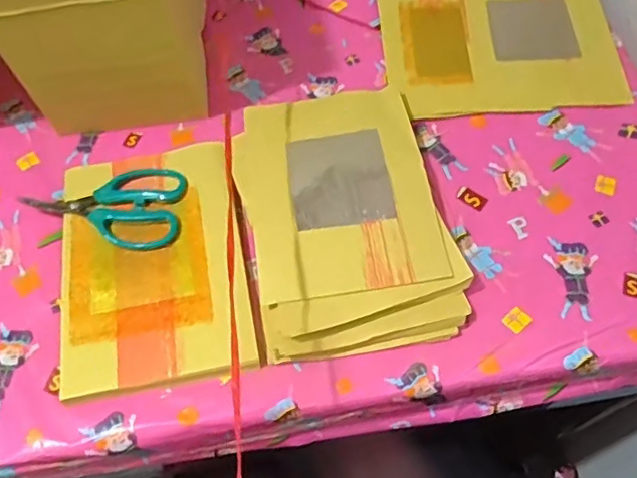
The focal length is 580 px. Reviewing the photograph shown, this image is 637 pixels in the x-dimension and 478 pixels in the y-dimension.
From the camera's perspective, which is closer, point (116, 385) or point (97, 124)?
point (116, 385)

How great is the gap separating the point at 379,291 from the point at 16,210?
0.36 meters

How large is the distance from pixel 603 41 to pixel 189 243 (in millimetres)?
497

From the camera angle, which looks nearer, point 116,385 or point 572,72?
point 116,385

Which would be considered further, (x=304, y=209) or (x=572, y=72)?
(x=572, y=72)

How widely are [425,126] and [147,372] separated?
1.196 feet

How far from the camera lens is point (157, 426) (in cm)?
46.5

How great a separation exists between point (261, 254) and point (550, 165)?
301 mm

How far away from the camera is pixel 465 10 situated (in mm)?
687

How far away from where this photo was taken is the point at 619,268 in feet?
1.69

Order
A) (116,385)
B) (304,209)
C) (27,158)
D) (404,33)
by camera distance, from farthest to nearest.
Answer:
(404,33) → (27,158) → (304,209) → (116,385)

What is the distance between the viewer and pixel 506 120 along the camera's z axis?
0.61 meters

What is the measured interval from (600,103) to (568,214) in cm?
14.4

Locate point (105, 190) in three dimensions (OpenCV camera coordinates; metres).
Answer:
(-0.205, -0.047, 0.562)

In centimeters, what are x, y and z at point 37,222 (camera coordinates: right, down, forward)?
(-27.1, -1.6, 56.2)

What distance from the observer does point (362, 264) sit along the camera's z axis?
1.623 feet

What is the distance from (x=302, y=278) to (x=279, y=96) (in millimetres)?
244

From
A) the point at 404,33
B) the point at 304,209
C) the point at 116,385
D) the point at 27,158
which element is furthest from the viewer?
the point at 404,33

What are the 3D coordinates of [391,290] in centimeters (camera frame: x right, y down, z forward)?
(6.1, 4.3, 48.5)

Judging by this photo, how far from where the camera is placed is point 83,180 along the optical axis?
568 mm

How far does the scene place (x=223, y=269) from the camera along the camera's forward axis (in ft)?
1.70

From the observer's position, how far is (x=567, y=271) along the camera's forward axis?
20.41 inches

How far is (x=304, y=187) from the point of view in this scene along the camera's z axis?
536mm
